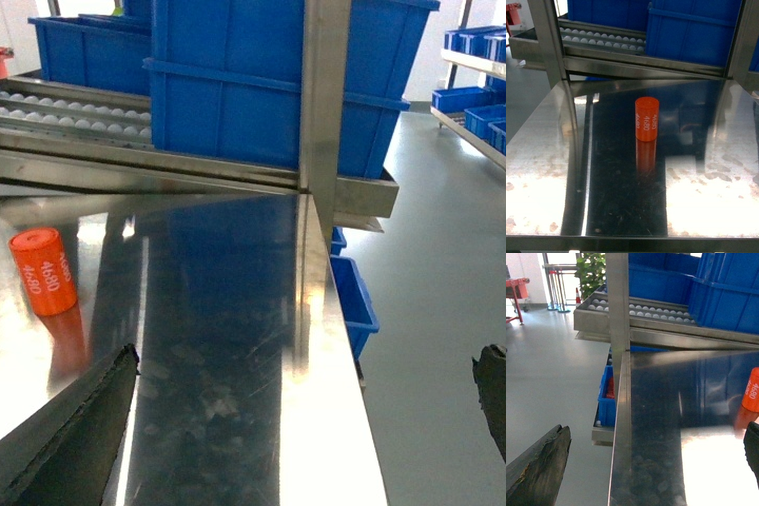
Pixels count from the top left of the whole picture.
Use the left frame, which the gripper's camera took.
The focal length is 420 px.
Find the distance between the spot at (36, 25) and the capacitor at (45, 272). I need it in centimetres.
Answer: ~98.4cm
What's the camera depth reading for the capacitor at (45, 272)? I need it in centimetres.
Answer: ~42.8cm
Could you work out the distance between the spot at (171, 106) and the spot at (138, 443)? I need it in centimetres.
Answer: ~63.6cm
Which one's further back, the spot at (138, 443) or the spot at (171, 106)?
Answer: The spot at (171, 106)
